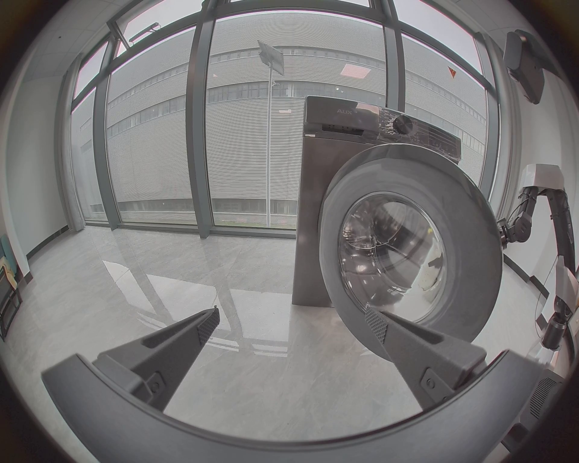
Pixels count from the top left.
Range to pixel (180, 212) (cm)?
131.0 centimetres
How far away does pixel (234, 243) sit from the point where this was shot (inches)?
48.3 inches
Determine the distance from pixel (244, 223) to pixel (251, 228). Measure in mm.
80 millimetres
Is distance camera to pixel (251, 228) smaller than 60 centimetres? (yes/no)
No
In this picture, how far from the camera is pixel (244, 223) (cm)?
136.5 centimetres
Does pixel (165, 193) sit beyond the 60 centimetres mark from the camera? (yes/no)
Yes
